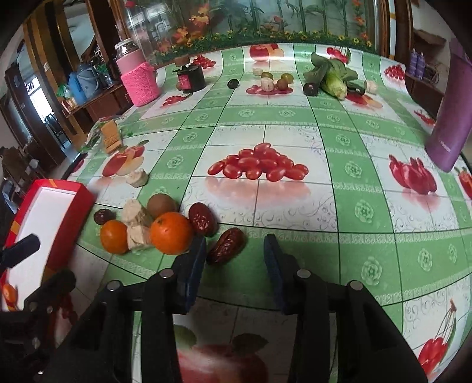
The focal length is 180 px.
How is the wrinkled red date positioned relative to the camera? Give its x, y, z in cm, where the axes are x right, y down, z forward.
(-0.5, 3.4, 11.7)
